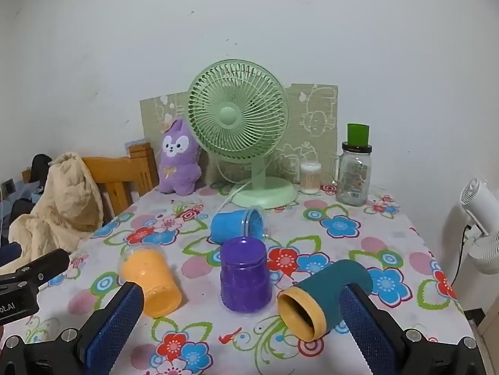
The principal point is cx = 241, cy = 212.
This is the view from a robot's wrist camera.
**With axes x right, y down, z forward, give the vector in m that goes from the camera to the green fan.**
(-0.006, -0.210, 0.405)

